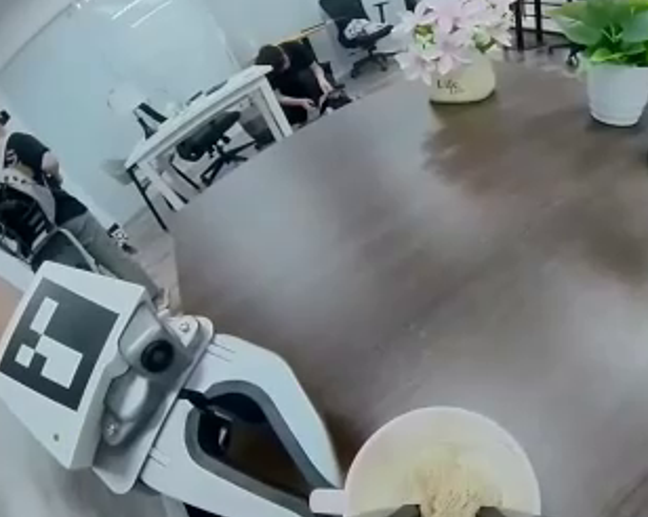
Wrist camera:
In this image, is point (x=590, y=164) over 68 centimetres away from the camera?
Nope
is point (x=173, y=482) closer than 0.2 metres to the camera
Yep
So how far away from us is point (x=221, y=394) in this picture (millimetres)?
Roughly 170 millimetres
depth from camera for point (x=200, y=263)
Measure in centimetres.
Roughly 52.6 centimetres
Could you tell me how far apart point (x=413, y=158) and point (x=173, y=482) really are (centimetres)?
Roughly 45.4 centimetres
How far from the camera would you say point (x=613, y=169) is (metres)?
Roughly 0.287 metres
